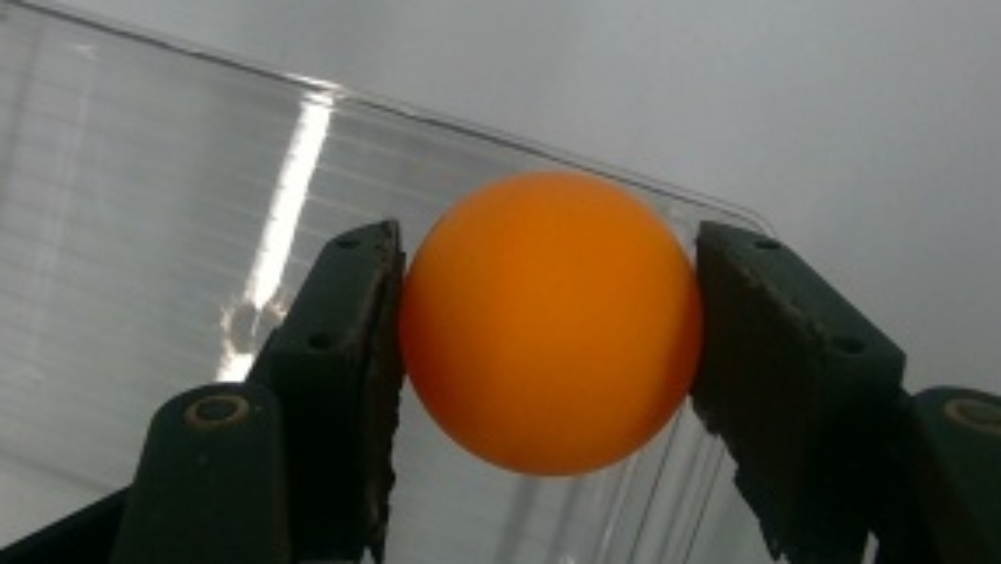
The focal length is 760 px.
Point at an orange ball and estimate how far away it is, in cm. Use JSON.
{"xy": [551, 324], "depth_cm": 7.8}
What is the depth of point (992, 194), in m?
0.22
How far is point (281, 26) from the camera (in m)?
0.24
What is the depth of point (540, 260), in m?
0.08
